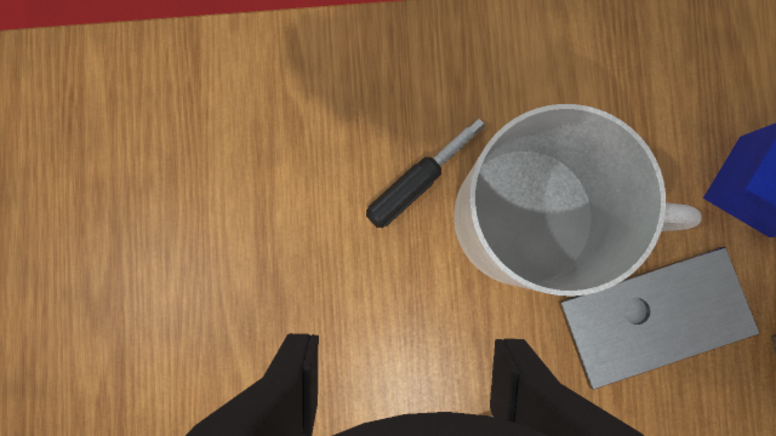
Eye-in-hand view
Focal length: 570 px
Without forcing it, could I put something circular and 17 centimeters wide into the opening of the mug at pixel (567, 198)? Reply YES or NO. NO.
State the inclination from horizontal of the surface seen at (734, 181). 90 degrees.
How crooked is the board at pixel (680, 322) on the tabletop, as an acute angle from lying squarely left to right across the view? 19 degrees.
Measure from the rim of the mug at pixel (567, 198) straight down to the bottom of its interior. 11 centimeters.
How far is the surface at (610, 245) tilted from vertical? 0 degrees.
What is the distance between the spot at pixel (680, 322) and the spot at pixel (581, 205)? 10 centimeters.
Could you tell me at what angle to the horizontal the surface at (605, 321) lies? 0 degrees.
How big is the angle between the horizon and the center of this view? 85 degrees.
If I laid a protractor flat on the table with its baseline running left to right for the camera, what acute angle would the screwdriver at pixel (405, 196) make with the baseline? 42 degrees.
